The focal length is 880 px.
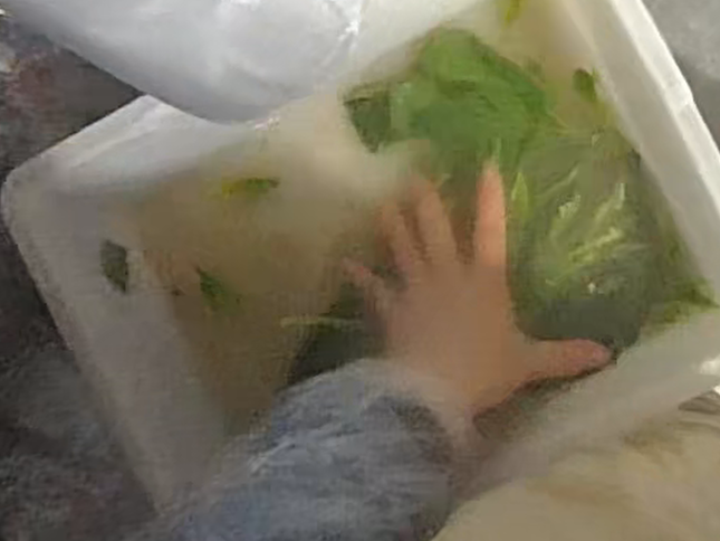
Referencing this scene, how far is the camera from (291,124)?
55.7 cm

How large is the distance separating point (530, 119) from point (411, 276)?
0.118 metres

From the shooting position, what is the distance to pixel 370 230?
0.562 metres

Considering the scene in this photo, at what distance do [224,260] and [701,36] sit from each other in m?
0.332

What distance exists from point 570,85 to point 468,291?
137 mm

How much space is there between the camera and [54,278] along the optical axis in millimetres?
500

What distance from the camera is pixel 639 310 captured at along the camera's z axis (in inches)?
19.84

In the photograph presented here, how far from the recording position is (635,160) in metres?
0.501

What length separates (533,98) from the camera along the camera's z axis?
0.510 meters

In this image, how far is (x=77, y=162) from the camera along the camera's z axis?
0.490 metres

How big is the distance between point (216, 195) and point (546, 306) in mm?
222

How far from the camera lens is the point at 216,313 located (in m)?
0.590

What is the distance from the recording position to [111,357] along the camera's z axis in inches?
19.84

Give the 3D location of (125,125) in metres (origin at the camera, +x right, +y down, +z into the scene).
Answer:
(-0.128, -0.081, 0.496)

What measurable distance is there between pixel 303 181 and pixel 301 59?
18.6 cm

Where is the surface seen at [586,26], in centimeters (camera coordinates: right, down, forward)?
(13.1, -14.0, 49.1)

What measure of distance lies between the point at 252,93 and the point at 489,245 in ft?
0.628

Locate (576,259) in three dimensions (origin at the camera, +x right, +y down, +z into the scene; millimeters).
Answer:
(128, -7, 510)
